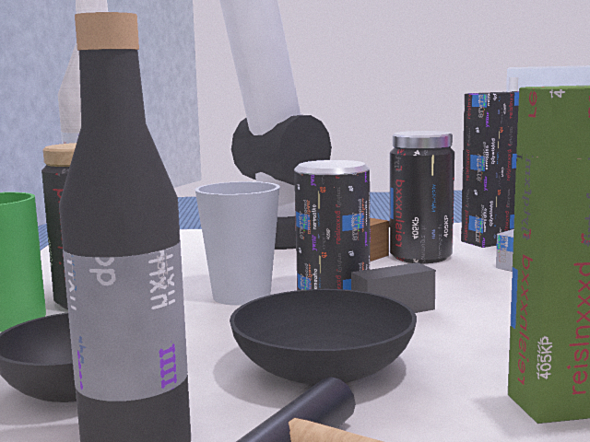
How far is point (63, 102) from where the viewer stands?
2.249 feet

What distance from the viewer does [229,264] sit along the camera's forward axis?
0.631 metres

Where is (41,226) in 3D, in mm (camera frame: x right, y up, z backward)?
(-1496, -30, -4262)

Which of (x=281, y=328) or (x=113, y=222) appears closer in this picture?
(x=113, y=222)

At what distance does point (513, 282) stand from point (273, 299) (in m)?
0.184

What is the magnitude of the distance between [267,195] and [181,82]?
5.168 m

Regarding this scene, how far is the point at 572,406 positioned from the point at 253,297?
0.991ft

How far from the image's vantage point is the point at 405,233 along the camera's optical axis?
2.495 ft

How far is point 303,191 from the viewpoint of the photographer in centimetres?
61.6

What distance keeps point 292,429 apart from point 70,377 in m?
0.146

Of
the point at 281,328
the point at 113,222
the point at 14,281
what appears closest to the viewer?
the point at 113,222

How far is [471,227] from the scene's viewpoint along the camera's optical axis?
839 mm

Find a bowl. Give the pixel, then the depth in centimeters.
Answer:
[323, 330], 54.3 centimeters

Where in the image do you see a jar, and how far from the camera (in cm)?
[421, 196], 74.6 cm

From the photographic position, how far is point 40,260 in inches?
24.24

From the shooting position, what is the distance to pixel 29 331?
1.636ft

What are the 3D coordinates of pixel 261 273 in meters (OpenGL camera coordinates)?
(-0.030, -0.047, -0.640)

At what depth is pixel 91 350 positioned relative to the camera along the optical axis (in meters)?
0.363

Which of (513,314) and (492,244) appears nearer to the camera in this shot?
(513,314)
